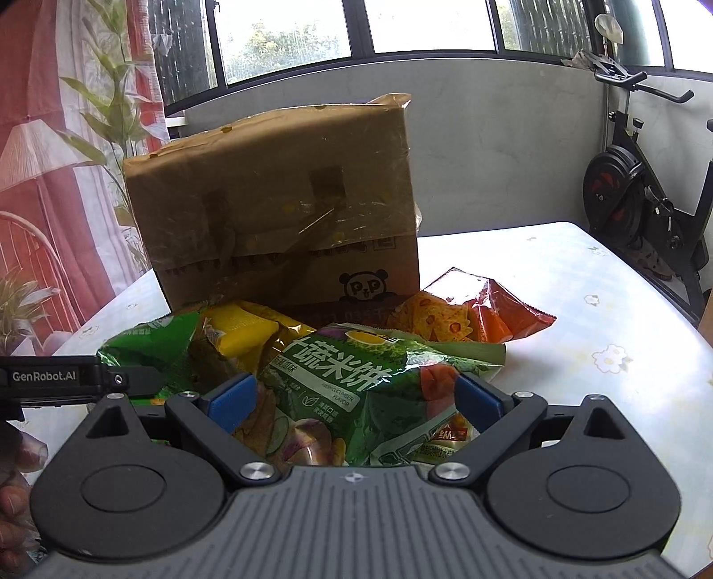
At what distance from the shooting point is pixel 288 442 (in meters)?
0.146

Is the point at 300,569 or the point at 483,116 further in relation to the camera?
the point at 483,116

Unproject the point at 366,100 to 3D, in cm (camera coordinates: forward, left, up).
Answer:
(134.4, -5.6, 88.4)

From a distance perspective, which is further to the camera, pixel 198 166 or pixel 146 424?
pixel 198 166

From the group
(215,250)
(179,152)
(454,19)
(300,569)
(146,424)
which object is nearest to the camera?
(300,569)

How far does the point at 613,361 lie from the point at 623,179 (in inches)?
54.84

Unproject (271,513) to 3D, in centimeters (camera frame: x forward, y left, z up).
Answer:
(4.4, 1.3, -3.5)

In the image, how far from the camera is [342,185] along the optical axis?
0.895 feet

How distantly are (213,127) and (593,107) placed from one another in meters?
2.026

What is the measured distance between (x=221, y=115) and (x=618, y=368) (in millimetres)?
1709

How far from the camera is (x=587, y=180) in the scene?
1347 millimetres

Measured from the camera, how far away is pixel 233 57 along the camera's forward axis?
1317mm

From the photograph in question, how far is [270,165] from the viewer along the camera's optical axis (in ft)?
0.872

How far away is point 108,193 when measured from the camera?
59.3cm

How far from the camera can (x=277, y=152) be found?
25.9 cm

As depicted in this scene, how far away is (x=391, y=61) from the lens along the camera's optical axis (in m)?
1.252

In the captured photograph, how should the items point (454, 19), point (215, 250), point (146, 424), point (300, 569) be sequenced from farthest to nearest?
point (454, 19) > point (215, 250) > point (146, 424) > point (300, 569)

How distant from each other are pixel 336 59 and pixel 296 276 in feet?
5.068

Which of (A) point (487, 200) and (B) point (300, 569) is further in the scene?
(A) point (487, 200)

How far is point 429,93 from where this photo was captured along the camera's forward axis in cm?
131.9

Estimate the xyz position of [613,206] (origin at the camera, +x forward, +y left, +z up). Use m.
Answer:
(1.171, -1.214, 0.409)

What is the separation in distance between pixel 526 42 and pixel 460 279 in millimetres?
1899

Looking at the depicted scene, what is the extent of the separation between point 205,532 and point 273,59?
1.832 meters
